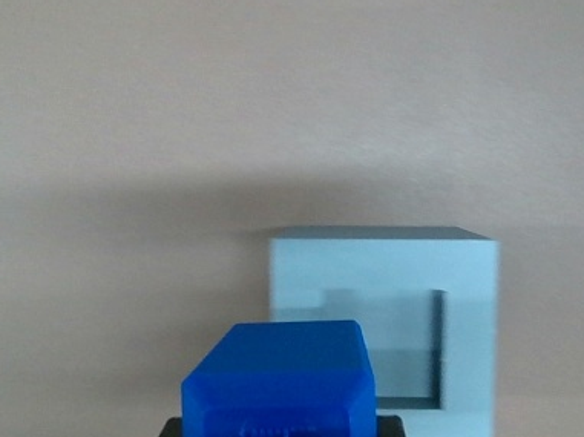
The actual distance between the spot at pixel (330,169) and the spot at pixel (334,209) is close to 22 millimetres.
The actual distance between the spot at pixel (138,264) and the spot at pixel (529,312) is close to 215 millimetres.
The actual distance between the spot at pixel (190,137) and the spot at pixel (204,20) is close to 63 millimetres.
The camera sees the spot at pixel (138,264) at a depth of 329 millimetres.
The distance between the lens and the spot at pixel (529,312) is 313 millimetres.
The distance between the lens and the spot at pixel (334,209) is 319 millimetres.
The camera is separated from the spot at pixel (330,169) by 319 millimetres.
